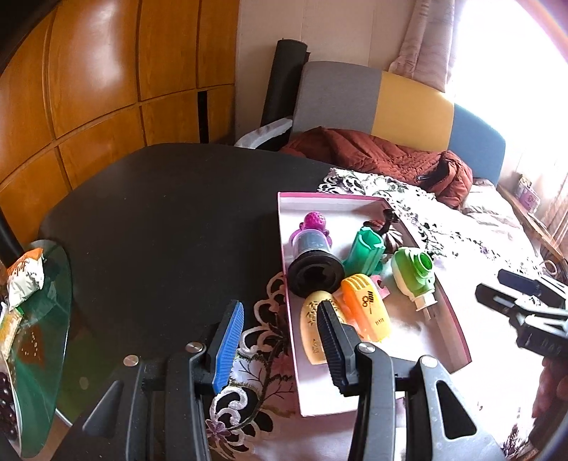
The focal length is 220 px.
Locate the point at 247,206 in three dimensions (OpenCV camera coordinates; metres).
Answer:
(-0.052, -0.068, 0.355)

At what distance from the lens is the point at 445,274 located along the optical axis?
10.50 inches

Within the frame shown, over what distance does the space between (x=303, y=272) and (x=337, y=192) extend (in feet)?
0.816

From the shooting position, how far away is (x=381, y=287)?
9.13 inches

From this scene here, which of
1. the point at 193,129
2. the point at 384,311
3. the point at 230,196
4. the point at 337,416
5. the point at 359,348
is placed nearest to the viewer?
the point at 359,348

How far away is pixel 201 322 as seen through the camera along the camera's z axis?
8.05 inches

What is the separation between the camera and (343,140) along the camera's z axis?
72.5cm

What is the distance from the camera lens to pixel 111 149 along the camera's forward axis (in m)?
0.577

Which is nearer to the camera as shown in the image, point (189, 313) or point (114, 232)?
point (189, 313)

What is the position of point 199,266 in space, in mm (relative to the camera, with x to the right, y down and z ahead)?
(-99, 23, 259)

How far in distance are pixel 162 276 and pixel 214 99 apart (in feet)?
3.887

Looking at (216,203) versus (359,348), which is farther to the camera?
(216,203)

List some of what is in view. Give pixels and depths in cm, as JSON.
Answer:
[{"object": "pink-rimmed tray", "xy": [458, 331], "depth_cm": 16.7}]

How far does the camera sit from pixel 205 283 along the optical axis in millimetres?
241

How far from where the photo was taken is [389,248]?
0.821ft

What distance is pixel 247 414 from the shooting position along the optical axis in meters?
0.143

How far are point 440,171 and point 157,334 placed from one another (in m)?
0.899

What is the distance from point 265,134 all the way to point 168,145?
0.354 metres
